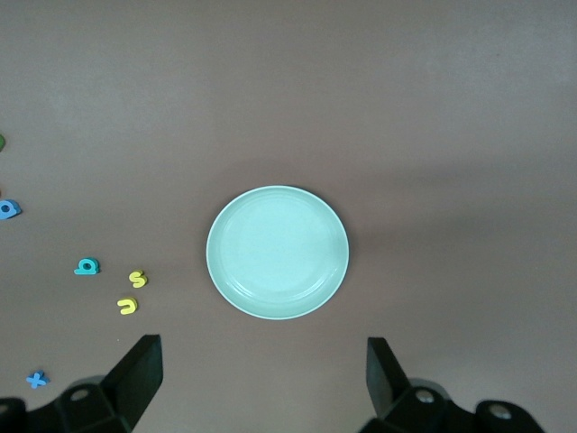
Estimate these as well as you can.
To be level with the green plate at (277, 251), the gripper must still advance 341 mm.
